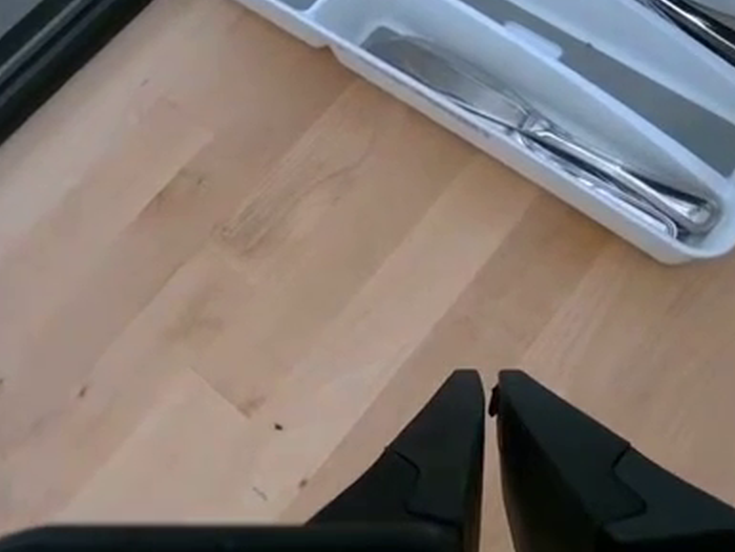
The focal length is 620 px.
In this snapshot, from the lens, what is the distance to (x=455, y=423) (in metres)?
0.082

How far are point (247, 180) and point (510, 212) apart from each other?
0.160 m

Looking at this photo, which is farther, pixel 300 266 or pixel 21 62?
pixel 21 62

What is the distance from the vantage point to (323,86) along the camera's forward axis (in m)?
0.399

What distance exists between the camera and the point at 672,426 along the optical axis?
0.966 feet

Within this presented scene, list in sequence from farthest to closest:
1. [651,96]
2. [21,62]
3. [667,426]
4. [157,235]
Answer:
[21,62], [157,235], [651,96], [667,426]

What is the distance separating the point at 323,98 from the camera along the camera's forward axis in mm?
396

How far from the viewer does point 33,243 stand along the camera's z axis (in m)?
0.400

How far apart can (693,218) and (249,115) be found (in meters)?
0.271

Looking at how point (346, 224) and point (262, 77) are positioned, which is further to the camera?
point (262, 77)

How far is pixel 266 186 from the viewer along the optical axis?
1.257ft

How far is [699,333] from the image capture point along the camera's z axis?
12.08 inches

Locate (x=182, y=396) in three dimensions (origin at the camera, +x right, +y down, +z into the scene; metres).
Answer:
(-0.101, 0.066, 0.350)

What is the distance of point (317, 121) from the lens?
0.391 meters

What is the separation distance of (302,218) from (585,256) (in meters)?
0.164

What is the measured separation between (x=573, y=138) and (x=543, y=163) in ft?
0.180

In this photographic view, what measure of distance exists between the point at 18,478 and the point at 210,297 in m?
0.141

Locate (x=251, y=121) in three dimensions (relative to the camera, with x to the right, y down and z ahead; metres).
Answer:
(-0.072, -0.096, 0.400)

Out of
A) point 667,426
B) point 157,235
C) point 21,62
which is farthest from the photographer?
point 21,62

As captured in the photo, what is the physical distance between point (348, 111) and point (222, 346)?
161 millimetres

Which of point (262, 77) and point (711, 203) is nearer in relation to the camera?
point (711, 203)

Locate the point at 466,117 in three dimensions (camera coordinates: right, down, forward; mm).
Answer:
(53, -83, 326)

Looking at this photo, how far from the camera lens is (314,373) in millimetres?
340
